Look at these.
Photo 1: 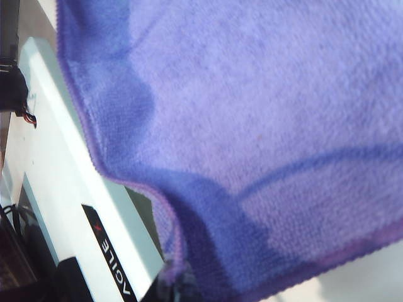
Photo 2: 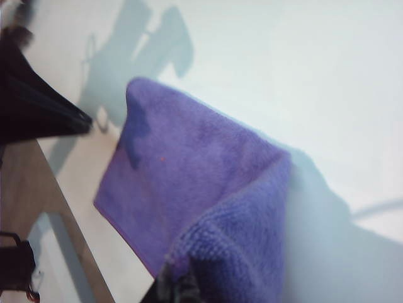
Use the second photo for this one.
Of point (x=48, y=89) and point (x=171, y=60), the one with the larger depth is point (x=171, y=60).
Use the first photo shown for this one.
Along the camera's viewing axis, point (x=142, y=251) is 27.9 cm out.
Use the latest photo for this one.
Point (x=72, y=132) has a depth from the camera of 23.7 cm.
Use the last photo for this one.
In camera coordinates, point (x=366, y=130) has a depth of 16.5 cm.
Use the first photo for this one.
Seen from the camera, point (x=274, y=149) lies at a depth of 12.6 cm.
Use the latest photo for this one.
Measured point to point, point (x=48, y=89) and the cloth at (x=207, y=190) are 15.0 cm apart.
